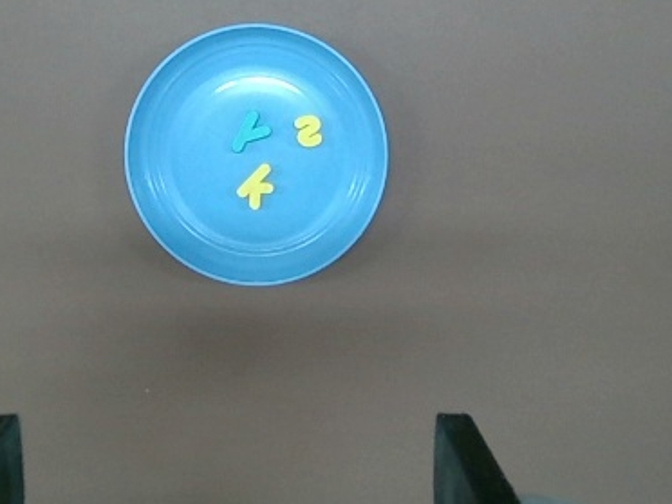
Which vertical adjustment, up or down in the camera picture, aims the jaws straight at the blue plate at (255, 138)? up
Approach-axis distance from fingertips to the blue plate at (255, 138), please. In cm, please. 38.0 cm
